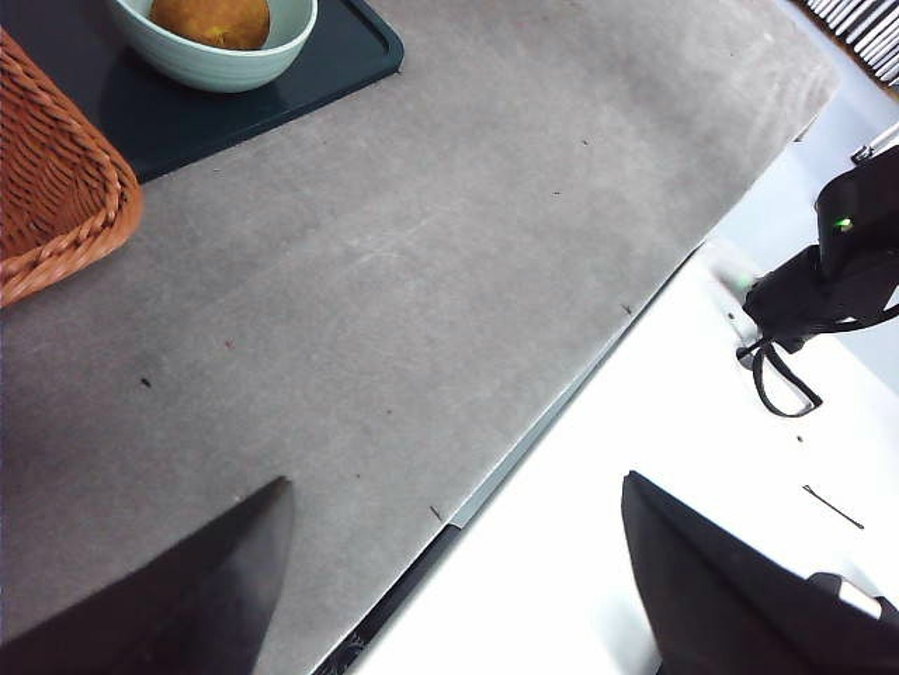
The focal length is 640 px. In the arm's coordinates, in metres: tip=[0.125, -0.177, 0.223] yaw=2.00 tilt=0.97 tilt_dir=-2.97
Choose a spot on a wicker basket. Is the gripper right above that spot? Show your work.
Wicker basket: pixel (70, 193)
Spot straight below the gripper: (298, 637)
Gap right in the picture ≈ -0.134 m
Gap up in the picture ≈ 0.170 m
Picture right, in the arm's axes = (cos(yaw), sin(yaw)) = (cos(2.00), sin(2.00)) = (-0.416, 0.909)
Picture up, in the arm's axes = (-sin(yaw), cos(yaw)) = (-0.909, -0.416)
Move = gap right × picture right + gap up × picture up = -0.134 × (-0.416, 0.909) + 0.170 × (-0.909, -0.416) = (-0.099, -0.193) m
Target = tip + move = (0.125, -0.177) + (-0.099, -0.193) = (0.026, -0.370) m
Distance to move = √((-0.099)² + (-0.193)²) = 0.217 m
Lined up (within 0.02 m)? 0.217 ≥ 0.02, so no
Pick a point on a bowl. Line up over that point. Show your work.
Bowl: pixel (211, 69)
Spot straight below the gripper: (298, 637)
Gap right in the picture ≈ -0.095 m
Gap up in the picture ≈ 0.282 m
Picture right, in the arm's axes = (cos(yaw), sin(yaw)) = (cos(2.00), sin(2.00)) = (-0.416, 0.909)
Picture up, in the arm's axes = (-sin(yaw), cos(yaw)) = (-0.909, -0.416)
Move = gap right × picture right + gap up × picture up = -0.095 × (-0.416, 0.909) + 0.282 × (-0.909, -0.416) = (-0.217, -0.204) m
Target = tip + move = (0.125, -0.177) + (-0.217, -0.204) = (-0.092, -0.381) m
Distance to move = √((-0.217)² + (-0.204)²) = 0.298 m
Lined up to begin with (within 0.02 m)? 0.298 ≥ 0.02, so no
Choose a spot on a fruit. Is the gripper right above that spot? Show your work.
Fruit: pixel (229, 24)
Spot straight below the gripper: (298, 637)
Gap right in the picture ≈ -0.092 m
Gap up in the picture ≈ 0.314 m
Picture right, in the arm's axes = (cos(yaw), sin(yaw)) = (cos(2.00), sin(2.00)) = (-0.416, 0.909)
Picture up, in the arm's axes = (-sin(yaw), cos(yaw)) = (-0.909, -0.416)
Move = gap right × picture right + gap up × picture up = -0.092 × (-0.416, 0.909) + 0.314 × (-0.909, -0.416) = (-0.247, -0.214) m
Target = tip + move = (0.125, -0.177) + (-0.247, -0.214) = (-0.122, -0.391) m
Distance to move = √((-0.247)² + (-0.214)²) = 0.327 m
Lined up (within 0.02 m)? 0.327 ≥ 0.02, so no
